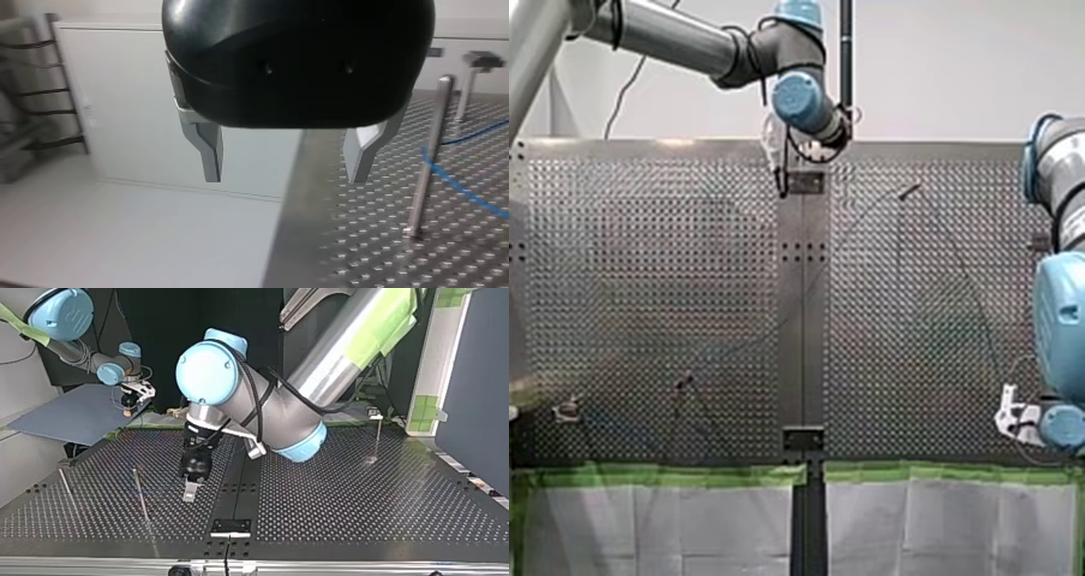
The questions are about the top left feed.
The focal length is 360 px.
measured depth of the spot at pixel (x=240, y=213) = 1.49 m
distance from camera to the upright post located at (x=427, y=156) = 0.32 m
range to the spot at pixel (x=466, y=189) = 0.43 m
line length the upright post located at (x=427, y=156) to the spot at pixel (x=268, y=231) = 1.11 m
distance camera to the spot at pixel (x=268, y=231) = 1.38 m
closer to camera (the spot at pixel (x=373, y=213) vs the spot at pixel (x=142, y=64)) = The spot at pixel (x=373, y=213)
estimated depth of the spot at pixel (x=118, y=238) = 1.37 m
